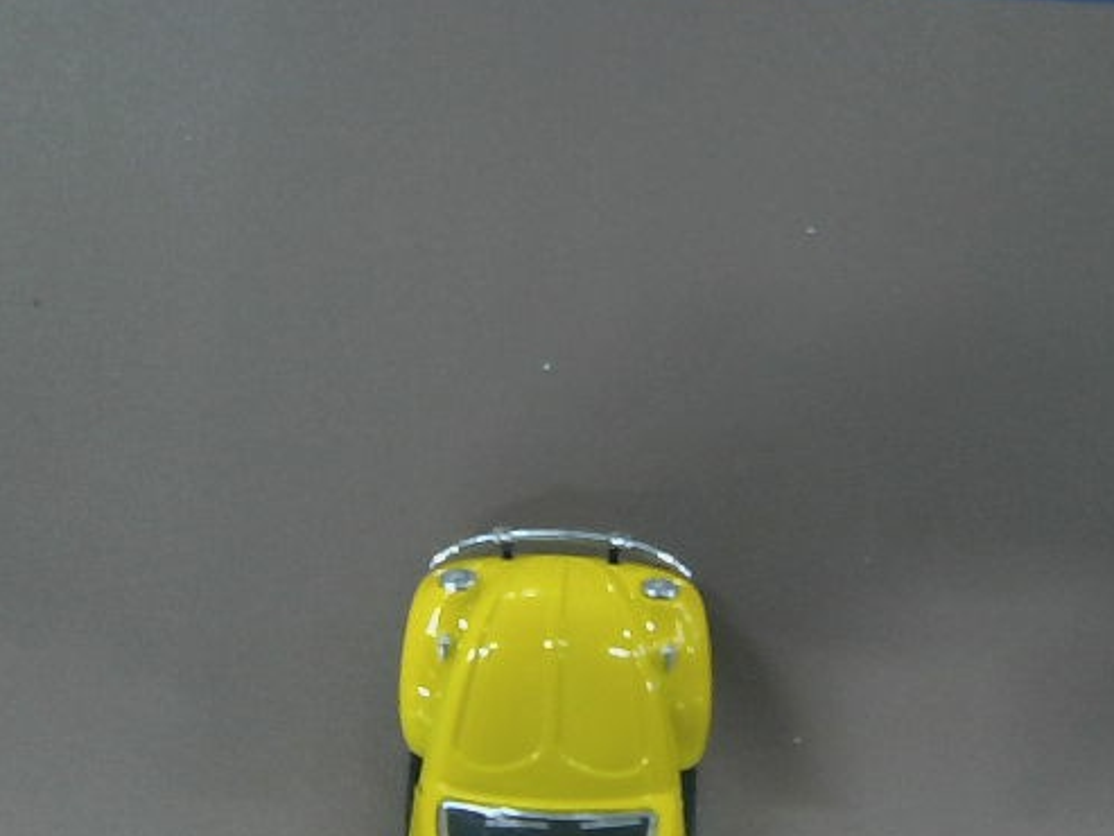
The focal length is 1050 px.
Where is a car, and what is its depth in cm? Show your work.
Pixel: (554, 685)
Edge pixels: (401, 723), (710, 723)
Span in pixels = 710 - 401 = 309 px
Actual span ~ 4.7 cm
Depth = focal length * actual span / span in pixels = 1050 * 4.7 / 309 = 16.0 cm
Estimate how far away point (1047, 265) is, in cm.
19.0
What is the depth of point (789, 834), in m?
0.175
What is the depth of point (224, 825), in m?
0.177
